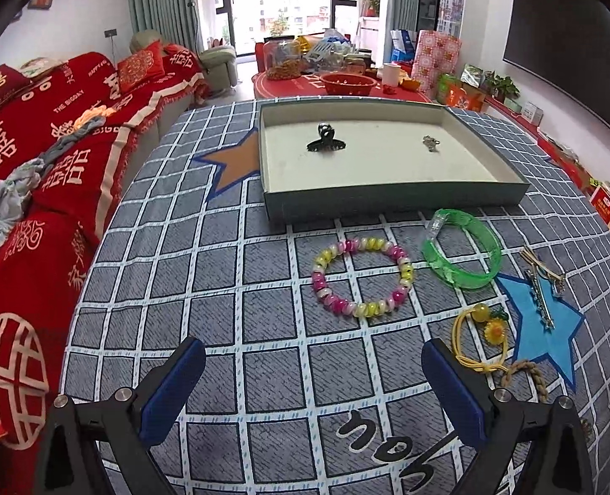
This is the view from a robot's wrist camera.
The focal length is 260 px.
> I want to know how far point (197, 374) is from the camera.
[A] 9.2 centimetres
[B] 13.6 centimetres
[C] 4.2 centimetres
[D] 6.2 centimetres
[A]
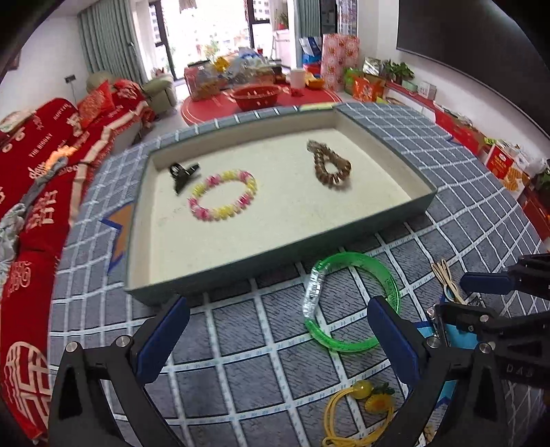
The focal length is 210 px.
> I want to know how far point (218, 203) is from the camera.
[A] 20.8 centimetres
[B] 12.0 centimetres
[A]
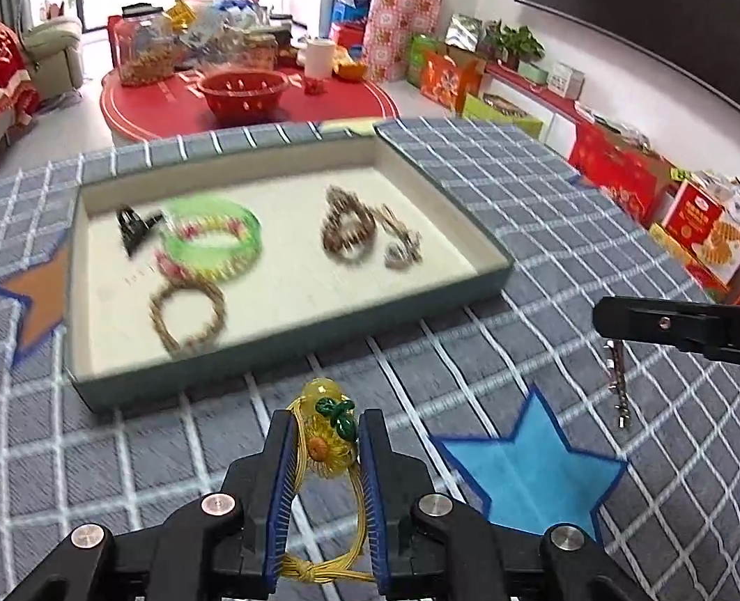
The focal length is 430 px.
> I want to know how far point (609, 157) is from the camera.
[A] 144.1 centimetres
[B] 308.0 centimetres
[A]
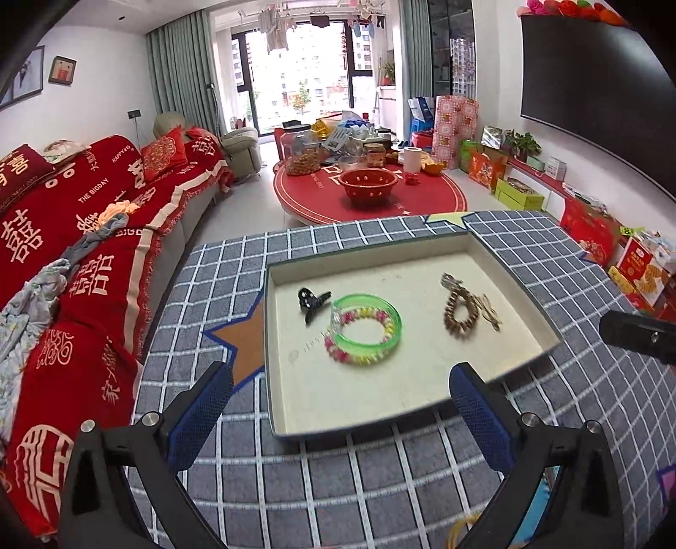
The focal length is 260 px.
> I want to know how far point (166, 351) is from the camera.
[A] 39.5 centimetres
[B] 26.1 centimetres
[B]
